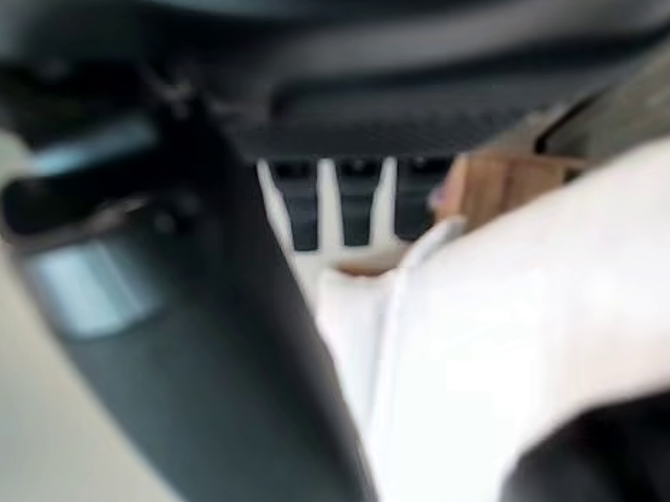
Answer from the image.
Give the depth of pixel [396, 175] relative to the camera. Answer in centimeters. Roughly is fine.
approximately 13 centimeters
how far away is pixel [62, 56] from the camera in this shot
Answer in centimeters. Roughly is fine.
approximately 5 centimeters
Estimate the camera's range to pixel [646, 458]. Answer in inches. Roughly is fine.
approximately 9 inches
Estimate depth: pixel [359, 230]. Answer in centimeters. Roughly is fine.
approximately 16 centimeters
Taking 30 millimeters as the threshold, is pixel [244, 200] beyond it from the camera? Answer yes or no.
yes
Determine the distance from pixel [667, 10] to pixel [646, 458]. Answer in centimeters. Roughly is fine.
approximately 26 centimeters
